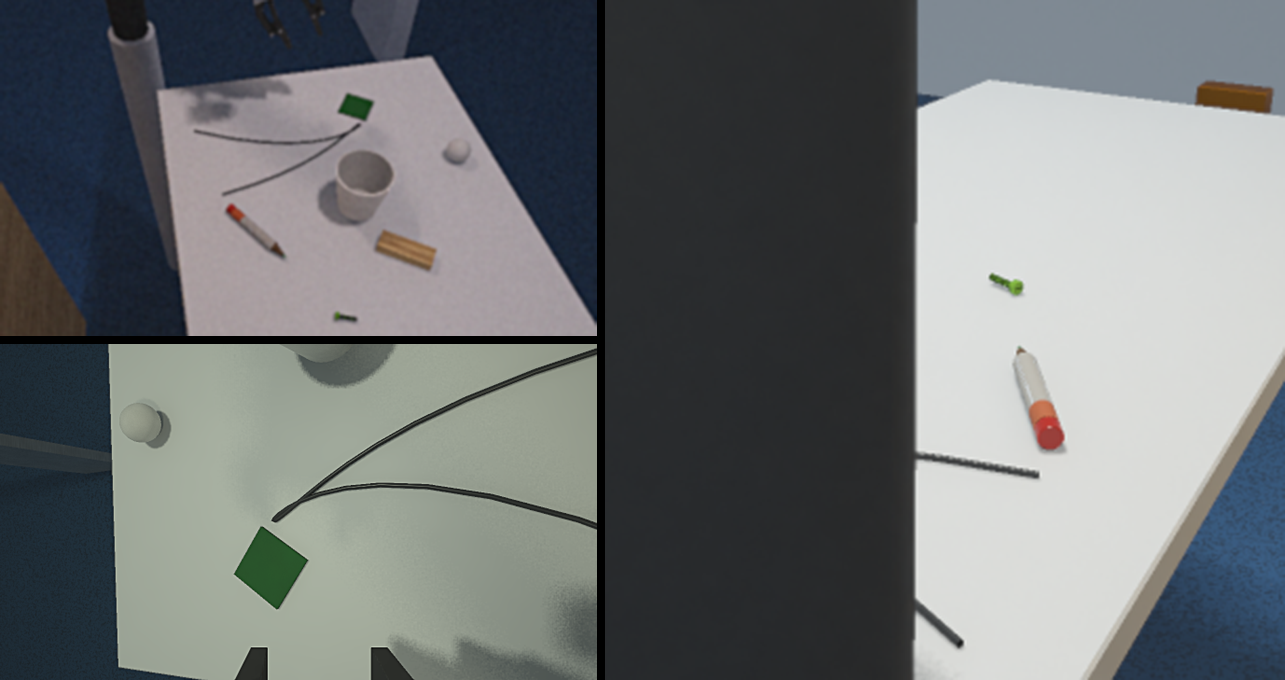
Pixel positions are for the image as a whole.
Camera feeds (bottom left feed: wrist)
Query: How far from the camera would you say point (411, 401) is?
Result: It's about 0.299m away.
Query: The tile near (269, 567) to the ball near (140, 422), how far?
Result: approx 0.191m
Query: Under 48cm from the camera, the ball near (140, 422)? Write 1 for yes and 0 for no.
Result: 1
